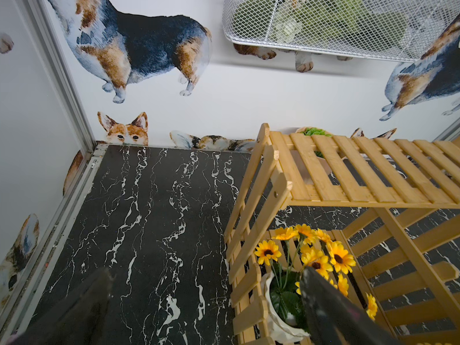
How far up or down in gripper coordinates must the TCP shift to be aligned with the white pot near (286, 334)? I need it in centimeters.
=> 21.8 cm down.
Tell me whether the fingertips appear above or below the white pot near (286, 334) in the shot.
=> Above.
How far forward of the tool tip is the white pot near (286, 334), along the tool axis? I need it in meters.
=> Around 0.075 m.
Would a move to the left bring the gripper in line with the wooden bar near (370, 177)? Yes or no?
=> No.
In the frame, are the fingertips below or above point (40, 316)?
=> Above.
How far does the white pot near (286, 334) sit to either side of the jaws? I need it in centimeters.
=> 10.8 cm right.
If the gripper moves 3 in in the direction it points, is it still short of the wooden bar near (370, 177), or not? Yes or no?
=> Yes.
